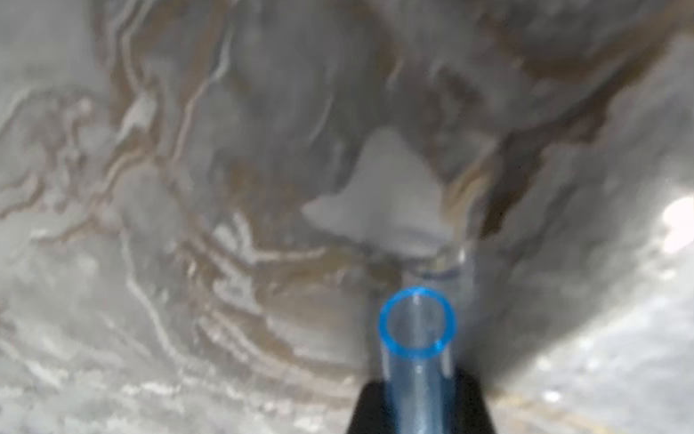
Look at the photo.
The segment joining the surface at <414, 333> and the surface at <388, 100> has a length of 1.4 inches.
Measured in 3D, the distance from the surface at <262, 253> to the surface at <213, 163> is 0.6 inches.
Of the surface at <388, 100> and the surface at <262, 253>, the more distant from the viewpoint is the surface at <262, 253>.
From the lens, the surface at <399, 117> is about 2.8 inches away.
The depth at the surface at <190, 340> is 4.6 inches.
